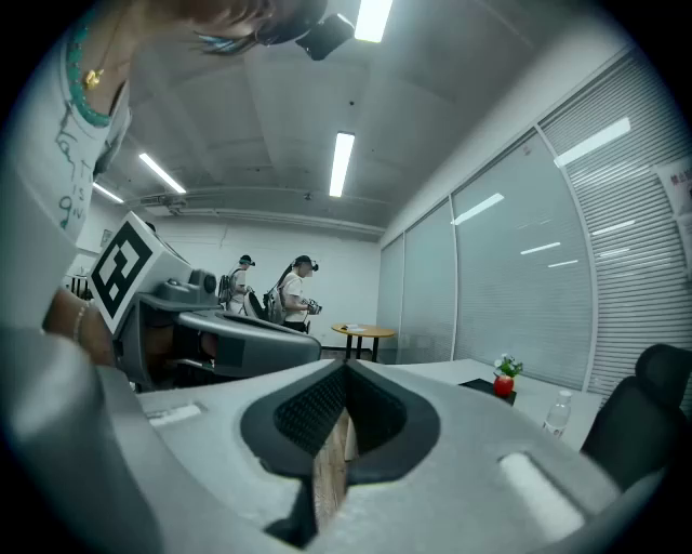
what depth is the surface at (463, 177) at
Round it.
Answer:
around 52 in
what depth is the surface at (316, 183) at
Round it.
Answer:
around 132 in
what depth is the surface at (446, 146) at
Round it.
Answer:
around 61 in
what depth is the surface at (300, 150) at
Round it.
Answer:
around 99 in
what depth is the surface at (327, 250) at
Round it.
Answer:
around 144 in
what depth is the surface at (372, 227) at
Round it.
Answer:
around 134 in
